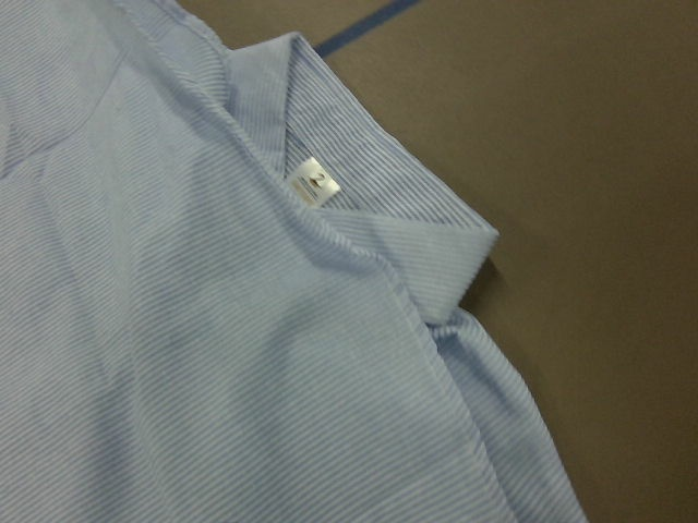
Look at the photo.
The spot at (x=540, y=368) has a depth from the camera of 8 inches.
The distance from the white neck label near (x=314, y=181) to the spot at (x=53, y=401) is 6 inches.
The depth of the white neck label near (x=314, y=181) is 10 inches.
